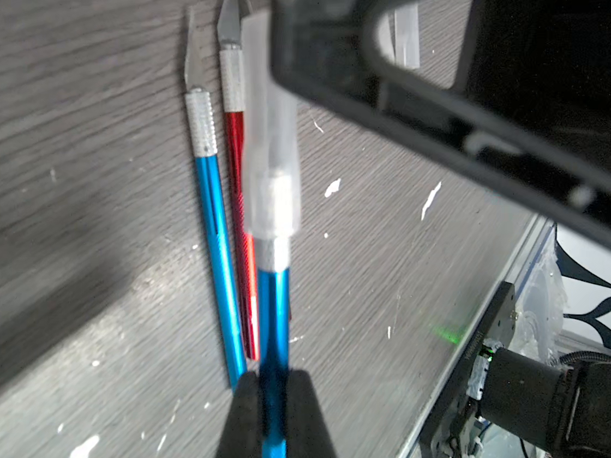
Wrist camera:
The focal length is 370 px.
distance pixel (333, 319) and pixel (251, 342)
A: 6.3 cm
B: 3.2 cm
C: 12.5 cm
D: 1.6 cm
A

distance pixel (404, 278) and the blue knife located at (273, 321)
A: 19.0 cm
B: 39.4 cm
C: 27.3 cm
A

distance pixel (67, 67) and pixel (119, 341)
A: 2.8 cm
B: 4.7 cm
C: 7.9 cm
C

